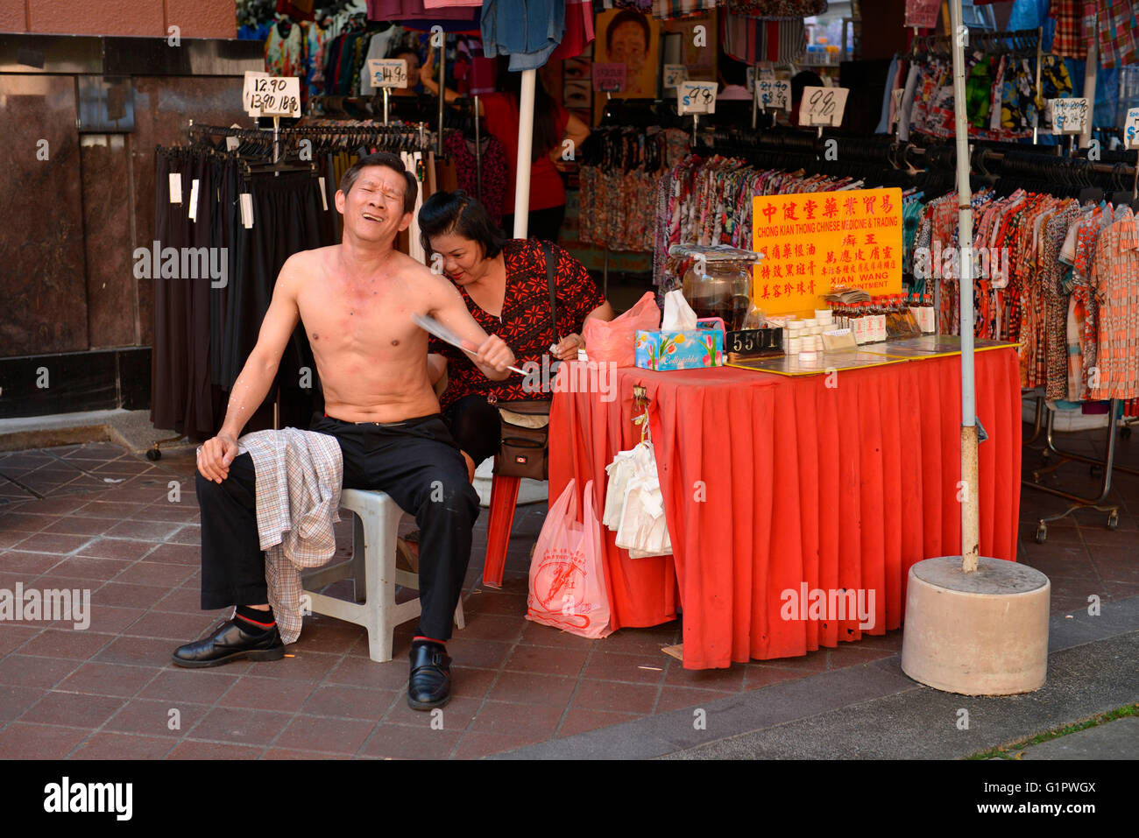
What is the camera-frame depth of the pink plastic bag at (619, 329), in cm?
452.7
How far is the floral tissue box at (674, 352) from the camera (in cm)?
440.6
